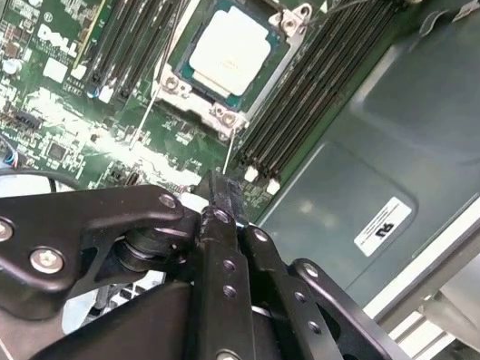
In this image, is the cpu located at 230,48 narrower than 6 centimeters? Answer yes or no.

yes

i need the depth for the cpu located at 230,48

23.3 centimeters

